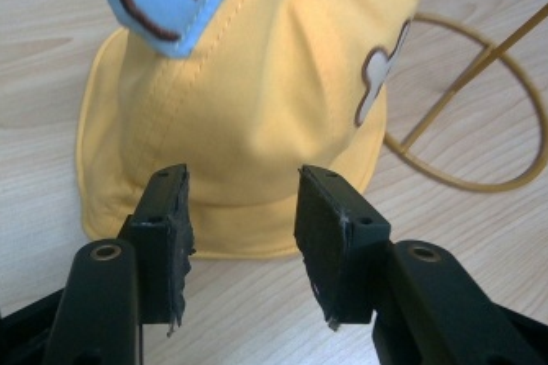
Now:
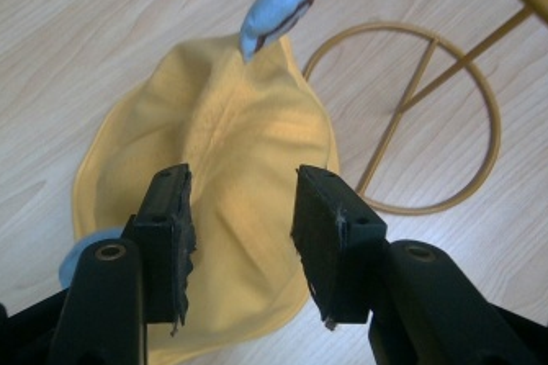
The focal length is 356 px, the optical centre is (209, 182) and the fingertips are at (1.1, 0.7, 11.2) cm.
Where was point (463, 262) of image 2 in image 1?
[507, 254]
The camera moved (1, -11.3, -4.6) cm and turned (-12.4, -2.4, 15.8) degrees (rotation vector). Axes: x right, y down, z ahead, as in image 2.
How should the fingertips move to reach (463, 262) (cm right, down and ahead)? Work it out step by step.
Match in image 1: (507, 254)
Lens distortion: small
Without the rotation = (507, 254) rotated by (12.4, 2.4, -15.8) degrees = (533, 89)
Disparity in y = 89 - 262 = -173 px
Pixels from centre = 89 - 182 = -93 px
Depth = (focal length * move down - pixels from centre * move ahead) / disparity = (356 * (-11.3) - (-93) * (-4.6)) / (-173) = (-4022.8 - 427.8) / (-173) = -4450.6 / (-173) = 25.7 cm
Right of the camera ≈ 18.6 cm
Down from the camera ≈ 5.9 cm
From the fingertips = (right, down, depth) - fingertips = (18.6, 5.9, 25.7) - (1.1, 0.7, 11.2) = (17.5, 5.2, 14.5) cm
Between the fingers? no
